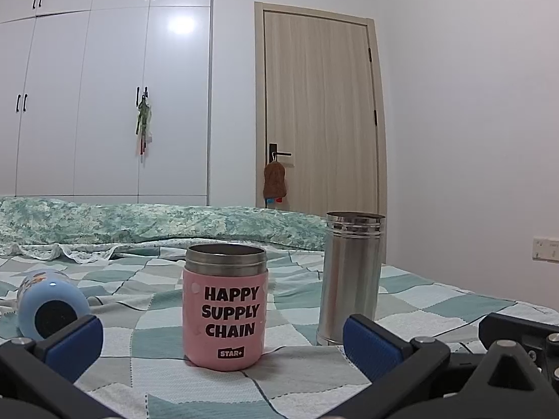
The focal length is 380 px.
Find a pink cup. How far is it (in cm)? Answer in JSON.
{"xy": [224, 276], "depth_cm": 32.4}
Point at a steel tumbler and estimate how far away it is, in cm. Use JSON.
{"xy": [356, 237], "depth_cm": 35.4}
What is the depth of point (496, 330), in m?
0.13
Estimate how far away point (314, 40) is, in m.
2.36
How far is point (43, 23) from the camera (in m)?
2.21
